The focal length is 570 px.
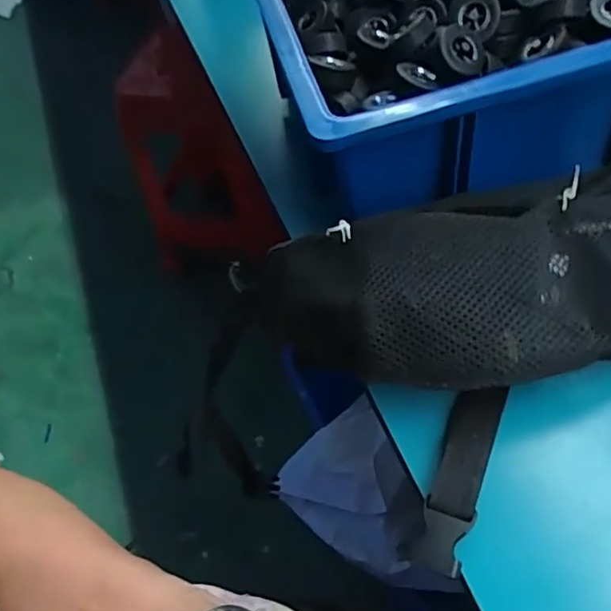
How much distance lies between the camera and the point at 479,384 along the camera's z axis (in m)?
0.320

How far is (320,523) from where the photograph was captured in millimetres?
791

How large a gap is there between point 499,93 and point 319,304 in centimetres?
16.5

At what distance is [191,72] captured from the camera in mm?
1152

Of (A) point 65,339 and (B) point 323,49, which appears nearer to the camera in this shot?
(B) point 323,49

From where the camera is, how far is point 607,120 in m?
0.408

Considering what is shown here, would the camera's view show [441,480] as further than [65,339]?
No

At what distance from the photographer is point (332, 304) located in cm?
33.6

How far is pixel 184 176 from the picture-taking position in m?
1.613

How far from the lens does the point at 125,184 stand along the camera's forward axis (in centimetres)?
180.7

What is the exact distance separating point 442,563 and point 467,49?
35.4cm

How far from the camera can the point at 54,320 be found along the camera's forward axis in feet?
5.004

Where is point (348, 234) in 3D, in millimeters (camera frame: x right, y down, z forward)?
(26, -39, 367)

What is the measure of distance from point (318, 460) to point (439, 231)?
0.573 m

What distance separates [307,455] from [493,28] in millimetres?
598

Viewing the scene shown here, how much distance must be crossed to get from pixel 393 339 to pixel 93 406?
1.210 m

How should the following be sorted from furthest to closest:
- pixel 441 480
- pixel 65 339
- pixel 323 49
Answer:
1. pixel 65 339
2. pixel 323 49
3. pixel 441 480

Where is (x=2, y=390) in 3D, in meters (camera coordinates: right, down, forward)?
(-0.778, 0.230, 1.446)

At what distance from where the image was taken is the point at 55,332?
1505 mm

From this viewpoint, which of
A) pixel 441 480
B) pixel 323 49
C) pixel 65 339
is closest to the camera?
pixel 441 480

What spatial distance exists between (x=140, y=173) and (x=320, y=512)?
1269 mm

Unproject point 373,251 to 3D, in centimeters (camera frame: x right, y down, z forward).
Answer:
(4.0, -2.7, 34.7)
